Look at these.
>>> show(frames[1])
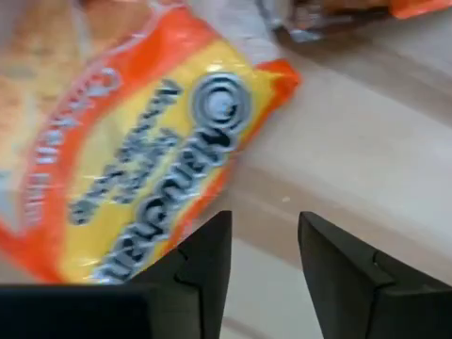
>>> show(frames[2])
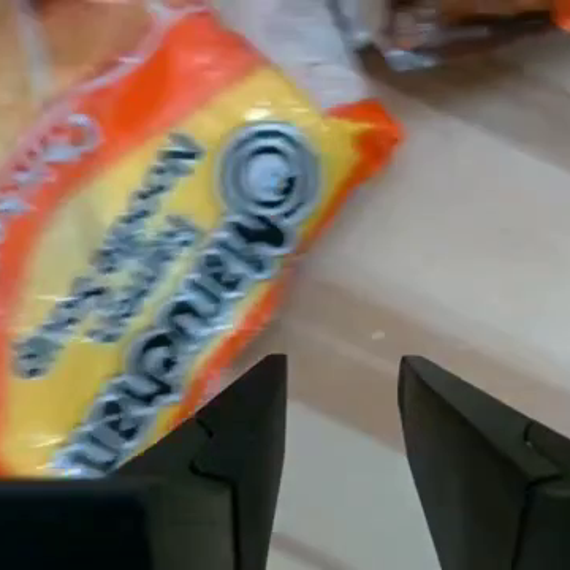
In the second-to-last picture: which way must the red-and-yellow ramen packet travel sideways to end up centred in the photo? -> Right.
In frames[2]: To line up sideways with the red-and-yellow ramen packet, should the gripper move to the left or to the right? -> Left.
